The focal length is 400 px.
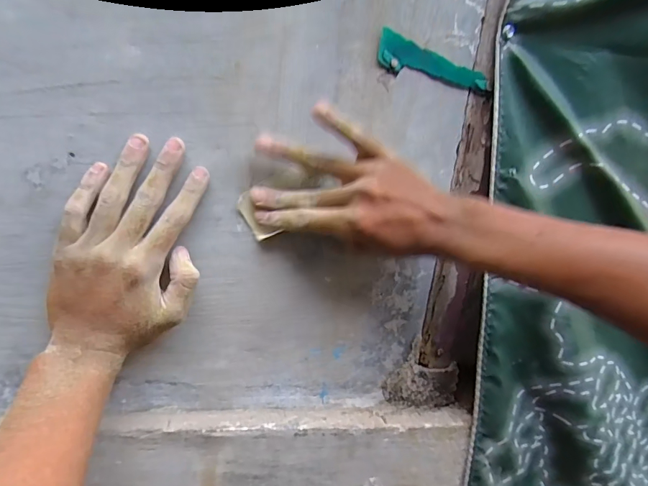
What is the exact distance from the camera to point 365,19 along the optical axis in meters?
0.325

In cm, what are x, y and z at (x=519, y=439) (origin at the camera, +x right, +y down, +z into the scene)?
(20.8, 20.9, 42.9)

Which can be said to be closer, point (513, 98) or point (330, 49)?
point (330, 49)

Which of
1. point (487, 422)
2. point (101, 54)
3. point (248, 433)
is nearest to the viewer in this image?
point (101, 54)

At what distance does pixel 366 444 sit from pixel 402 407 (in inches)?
2.21

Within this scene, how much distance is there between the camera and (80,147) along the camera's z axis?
29.6cm

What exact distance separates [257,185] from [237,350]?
0.487ft

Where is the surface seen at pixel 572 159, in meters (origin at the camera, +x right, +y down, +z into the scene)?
(0.227, -0.077, 0.370)

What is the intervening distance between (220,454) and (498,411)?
0.274m

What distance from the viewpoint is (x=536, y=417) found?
433 millimetres

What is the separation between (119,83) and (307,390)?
0.305 metres

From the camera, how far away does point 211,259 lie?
335mm

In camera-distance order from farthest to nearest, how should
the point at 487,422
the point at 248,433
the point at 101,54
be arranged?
the point at 487,422
the point at 248,433
the point at 101,54

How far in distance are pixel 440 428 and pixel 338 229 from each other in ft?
0.804

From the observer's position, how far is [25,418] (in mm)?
231

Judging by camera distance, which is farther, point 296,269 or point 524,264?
point 296,269

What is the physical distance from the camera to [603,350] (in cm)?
42.9

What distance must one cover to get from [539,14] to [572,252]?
0.706 feet

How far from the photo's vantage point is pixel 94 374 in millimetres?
270

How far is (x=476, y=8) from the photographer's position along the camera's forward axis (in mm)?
350

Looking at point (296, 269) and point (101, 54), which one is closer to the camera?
point (101, 54)

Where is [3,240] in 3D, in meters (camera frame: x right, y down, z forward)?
(-0.235, -0.002, 0.296)

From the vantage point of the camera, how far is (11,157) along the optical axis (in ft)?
0.936
